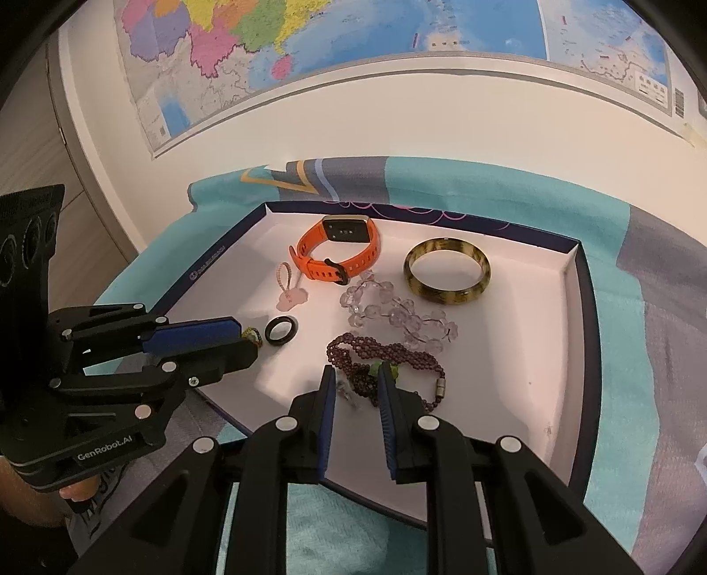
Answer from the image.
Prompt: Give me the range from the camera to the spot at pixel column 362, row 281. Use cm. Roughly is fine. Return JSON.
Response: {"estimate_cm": 19}

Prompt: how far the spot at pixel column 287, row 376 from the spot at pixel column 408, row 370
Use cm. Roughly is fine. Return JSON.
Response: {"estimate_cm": 7}

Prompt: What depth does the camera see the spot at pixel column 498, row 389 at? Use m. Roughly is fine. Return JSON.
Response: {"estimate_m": 0.12}

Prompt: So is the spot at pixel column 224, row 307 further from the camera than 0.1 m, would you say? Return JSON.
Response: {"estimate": true}

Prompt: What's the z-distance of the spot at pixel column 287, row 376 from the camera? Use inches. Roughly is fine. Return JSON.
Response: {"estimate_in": 6}

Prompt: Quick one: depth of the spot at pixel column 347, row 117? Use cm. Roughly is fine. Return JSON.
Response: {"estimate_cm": 24}

